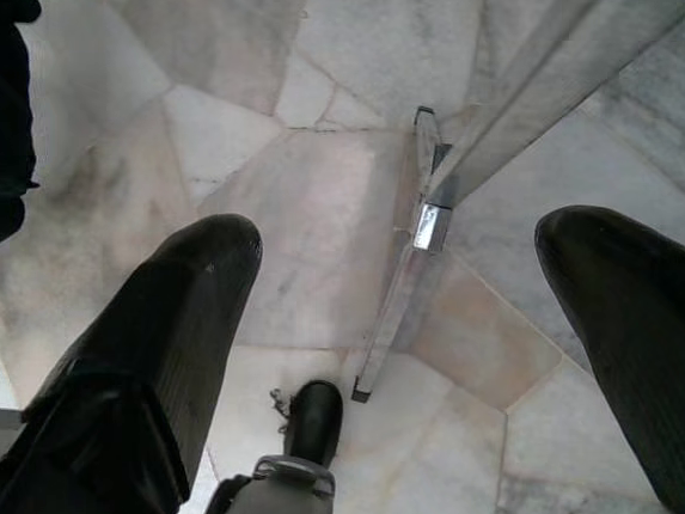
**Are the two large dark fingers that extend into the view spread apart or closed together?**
Spread apart

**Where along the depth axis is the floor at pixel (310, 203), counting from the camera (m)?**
0.700 m

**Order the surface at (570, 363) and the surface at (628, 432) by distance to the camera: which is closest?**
the surface at (628, 432)

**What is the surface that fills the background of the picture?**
A stone-tiled floor

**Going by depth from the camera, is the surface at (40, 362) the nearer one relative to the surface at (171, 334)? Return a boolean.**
false

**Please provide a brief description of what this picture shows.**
The picture shows a downward view of a pale, irregularly patterned stone floor with a metal stand on it, framed by the dark fingers of a gripper.

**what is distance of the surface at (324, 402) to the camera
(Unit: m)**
0.645 m

